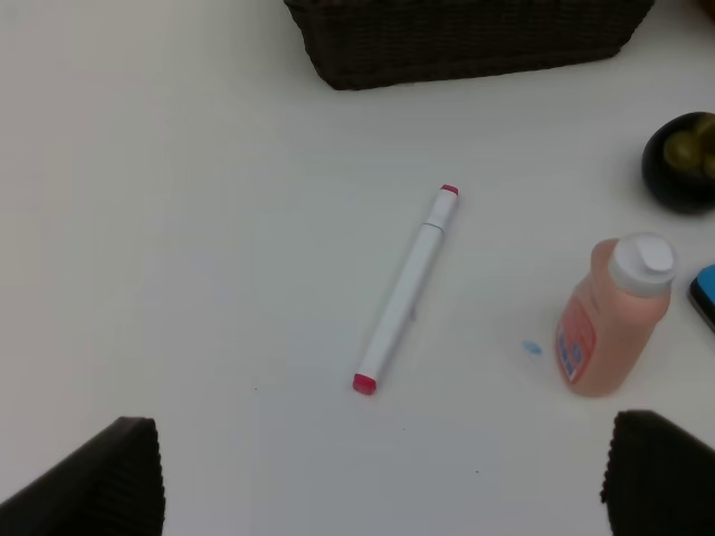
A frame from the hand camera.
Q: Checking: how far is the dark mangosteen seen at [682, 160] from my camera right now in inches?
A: 16.2
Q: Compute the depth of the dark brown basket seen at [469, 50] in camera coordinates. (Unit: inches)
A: 18.8
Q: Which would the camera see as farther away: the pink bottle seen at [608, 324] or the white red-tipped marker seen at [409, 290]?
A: white red-tipped marker
